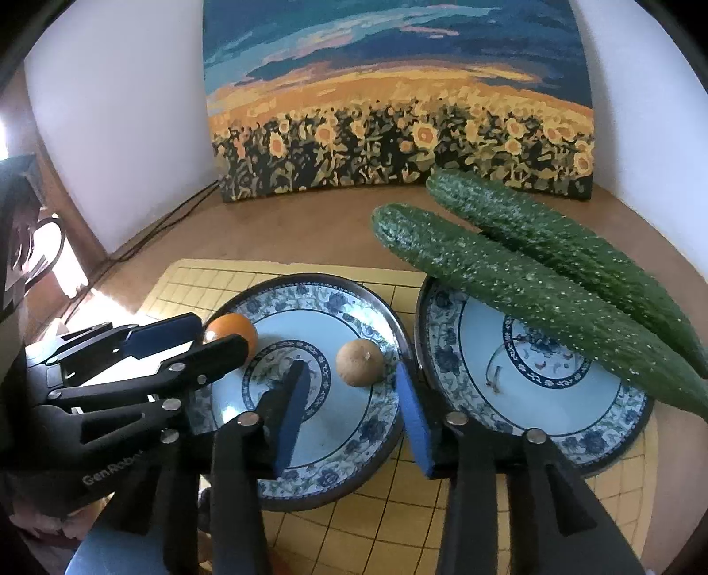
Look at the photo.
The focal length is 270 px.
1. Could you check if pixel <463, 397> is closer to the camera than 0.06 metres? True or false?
False
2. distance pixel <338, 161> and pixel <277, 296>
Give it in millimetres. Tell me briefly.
Pixel <338, 161> and pixel <277, 296> sit about 184 millimetres from each other.
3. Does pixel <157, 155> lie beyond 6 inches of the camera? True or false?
True
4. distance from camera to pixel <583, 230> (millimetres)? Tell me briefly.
Seen from the camera, pixel <583, 230> lies at a depth of 117 millimetres.
